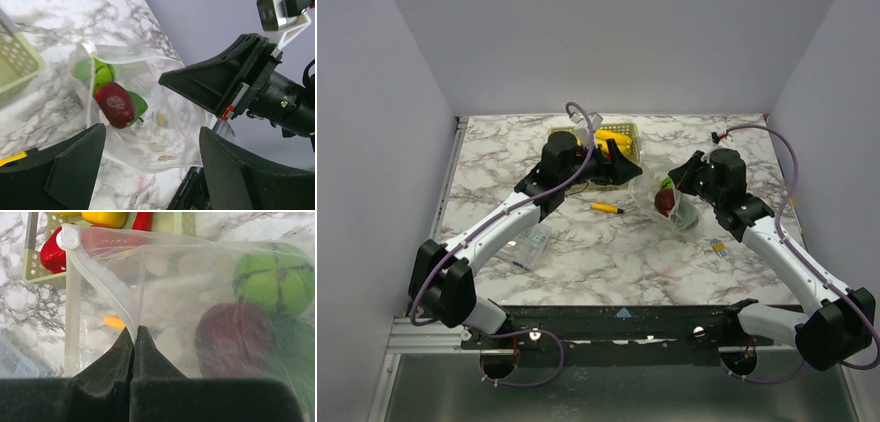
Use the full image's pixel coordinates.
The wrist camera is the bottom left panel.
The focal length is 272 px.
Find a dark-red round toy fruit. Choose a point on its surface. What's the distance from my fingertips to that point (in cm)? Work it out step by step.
Where the fingertips would meet: pixel (137, 332), depth ≈ 14.9 cm
Dark-red round toy fruit: pixel (236, 333), depth ≈ 33.1 cm
Forward = object depth - fingertip depth = 33.1 - 14.9 = 18.2 cm
Right of the fingertips ≈ 11.4 cm
Down from the fingertips ≈ 2.5 cm
Total distance = √(forward² + right² + down²) = √(18.2² + 11.4² + 2.5²) = 21.6 cm
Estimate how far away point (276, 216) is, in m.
0.341
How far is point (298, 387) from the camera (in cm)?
29.5
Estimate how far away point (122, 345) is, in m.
0.111
